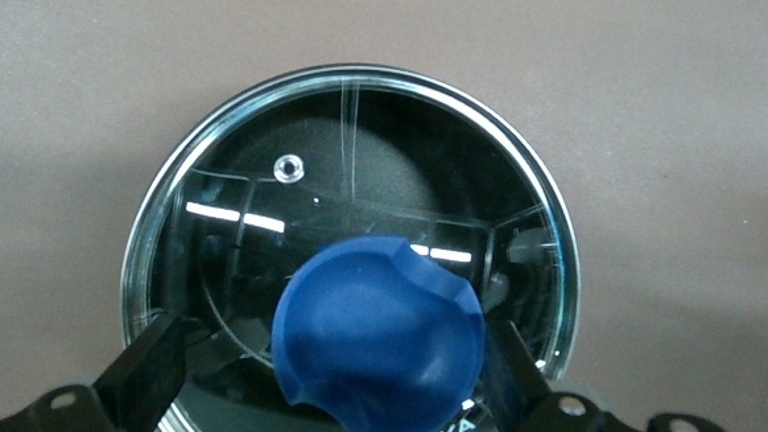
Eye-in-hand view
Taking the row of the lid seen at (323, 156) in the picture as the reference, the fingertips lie below it.
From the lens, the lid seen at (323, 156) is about 26.9 cm away.
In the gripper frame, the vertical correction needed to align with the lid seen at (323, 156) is 5.2 cm up.
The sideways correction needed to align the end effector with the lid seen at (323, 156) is 1.2 cm left.
